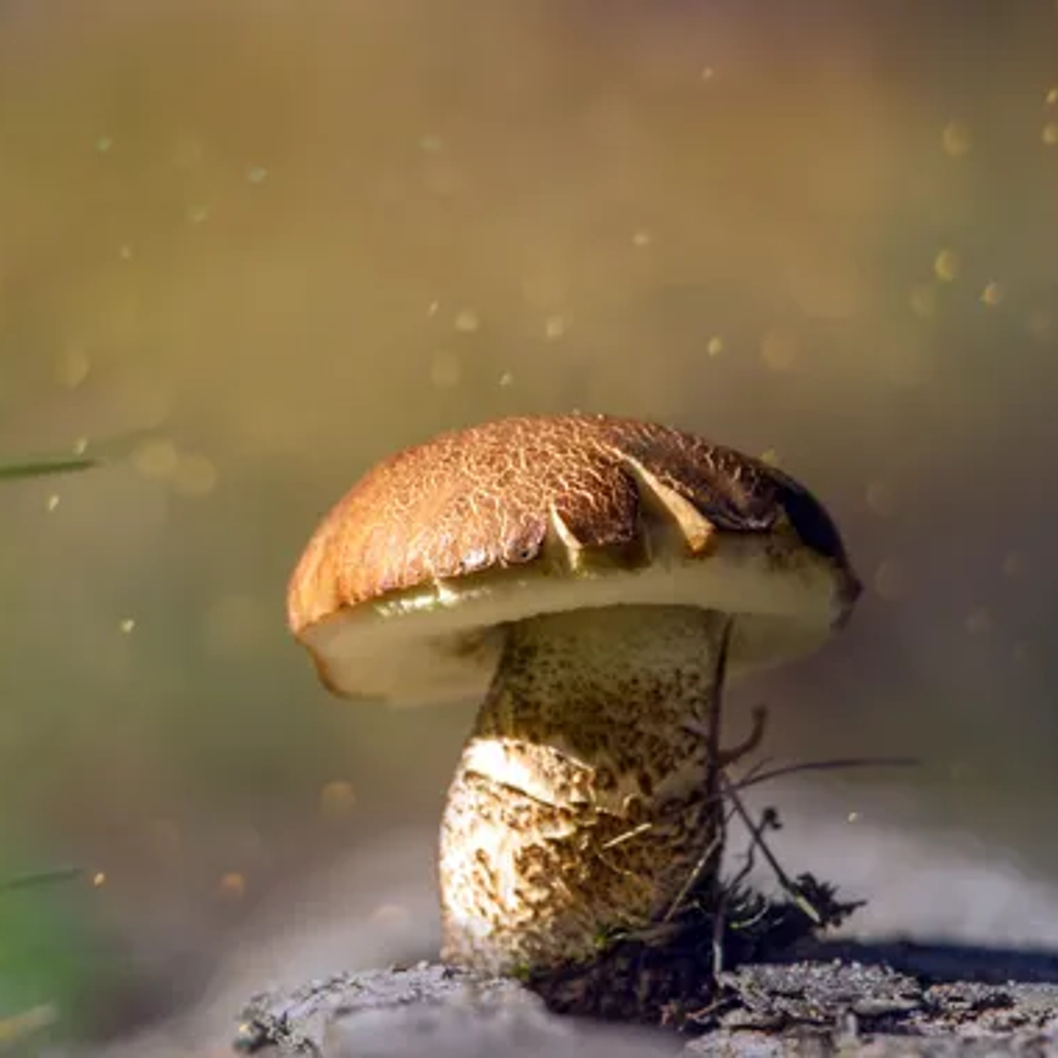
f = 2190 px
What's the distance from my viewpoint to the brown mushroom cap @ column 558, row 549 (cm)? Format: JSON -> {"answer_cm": 29.5}
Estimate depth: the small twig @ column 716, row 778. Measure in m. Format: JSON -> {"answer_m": 0.331}
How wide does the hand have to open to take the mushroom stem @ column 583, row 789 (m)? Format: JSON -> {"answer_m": 0.040}
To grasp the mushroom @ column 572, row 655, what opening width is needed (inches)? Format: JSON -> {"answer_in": 3.2}
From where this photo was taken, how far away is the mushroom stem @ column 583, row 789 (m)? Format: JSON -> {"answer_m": 0.322}
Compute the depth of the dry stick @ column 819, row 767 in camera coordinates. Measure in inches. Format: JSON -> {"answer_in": 13.5}
